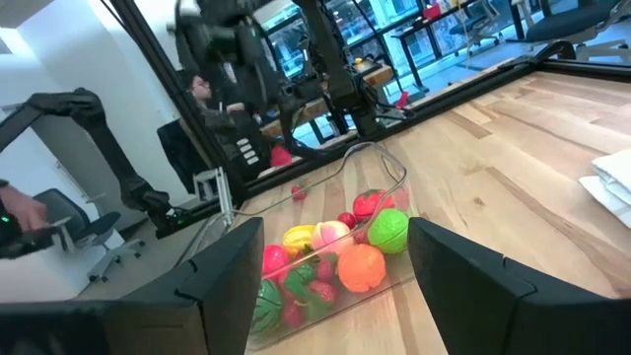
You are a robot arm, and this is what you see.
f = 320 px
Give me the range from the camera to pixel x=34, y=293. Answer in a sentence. The distance from the camera to pixel x=34, y=293 comes out to 335 cm.
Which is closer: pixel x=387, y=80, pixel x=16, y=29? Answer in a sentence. Of pixel x=387, y=80 and pixel x=16, y=29, the one in front from the camera's view is pixel x=387, y=80.
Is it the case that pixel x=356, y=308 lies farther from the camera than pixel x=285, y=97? No.
